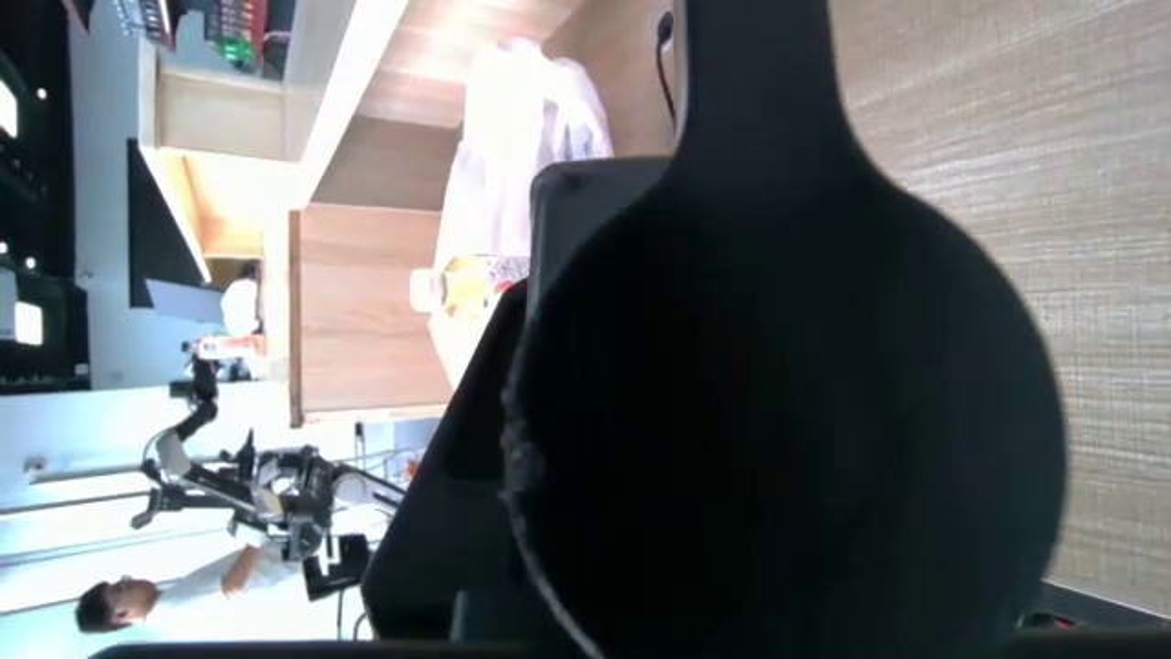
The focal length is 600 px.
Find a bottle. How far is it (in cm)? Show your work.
Location: (458, 291)
Edge pixels: (469, 257), (469, 319)
Span in the image = 319 - 257 = 62 px
Actual span ≈ 6.2 cm
Distance = focal length · actual span / span in the image = 600 · 6.2 / 62 = 60.0 cm
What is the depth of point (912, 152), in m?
0.34
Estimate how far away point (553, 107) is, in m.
0.66
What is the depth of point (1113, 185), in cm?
25.8
